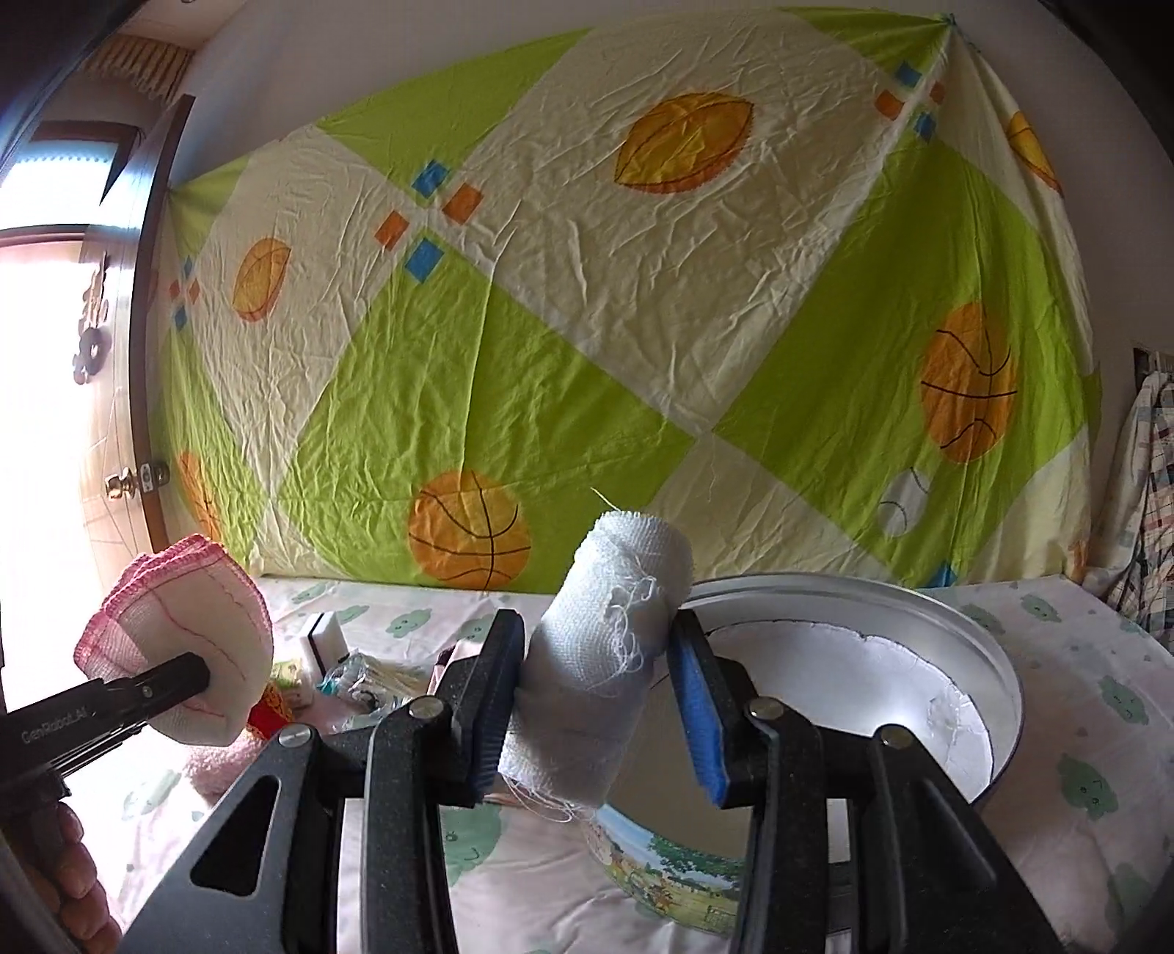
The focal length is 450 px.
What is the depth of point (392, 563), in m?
0.510
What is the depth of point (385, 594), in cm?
52.0
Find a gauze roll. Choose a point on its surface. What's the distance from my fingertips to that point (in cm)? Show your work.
Where the fingertips would meet: pixel (595, 629), depth ≈ 12.9 cm
Gauze roll: pixel (610, 654), depth ≈ 10.5 cm
Ahead = object depth − fingertip depth = 10.5 − 12.9 = -2.4 cm
Right of the fingertips ≈ 0.3 cm
Down from the fingertips ≈ -0.1 cm
Total distance = √(ahead² + right² + down²) = √((-2.4)² + 0.3² + (-0.1)²) = 2.4 cm
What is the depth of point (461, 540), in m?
0.472
